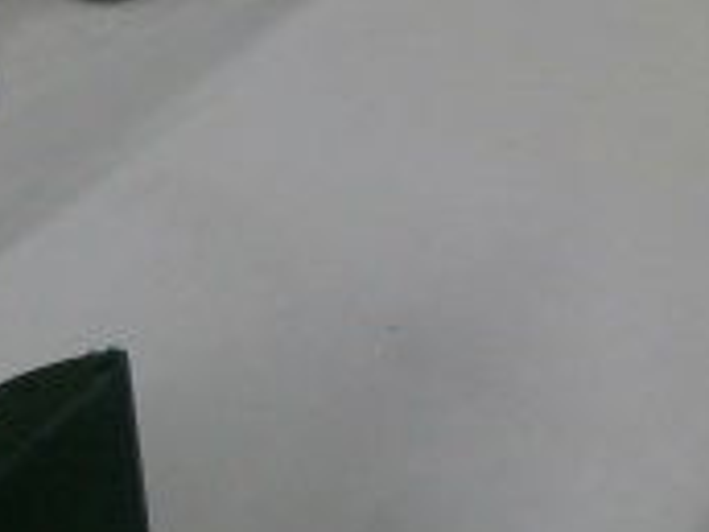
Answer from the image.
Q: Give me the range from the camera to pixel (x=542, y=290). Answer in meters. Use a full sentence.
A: From where the picture was taken, pixel (x=542, y=290) is about 0.158 meters away.
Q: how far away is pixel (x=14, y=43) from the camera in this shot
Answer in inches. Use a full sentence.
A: The distance from the camera to pixel (x=14, y=43) is 7.9 inches.
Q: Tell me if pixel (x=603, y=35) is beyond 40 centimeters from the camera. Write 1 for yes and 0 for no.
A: 0
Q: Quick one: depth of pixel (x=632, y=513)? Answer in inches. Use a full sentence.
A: In camera coordinates, pixel (x=632, y=513) has a depth of 5.1 inches.
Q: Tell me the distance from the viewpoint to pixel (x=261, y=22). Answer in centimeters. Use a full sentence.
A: From where the picture was taken, pixel (x=261, y=22) is about 20.7 centimeters away.
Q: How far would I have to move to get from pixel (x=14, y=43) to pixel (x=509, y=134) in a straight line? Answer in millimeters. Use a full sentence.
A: The distance of pixel (x=14, y=43) from pixel (x=509, y=134) is about 104 millimeters.
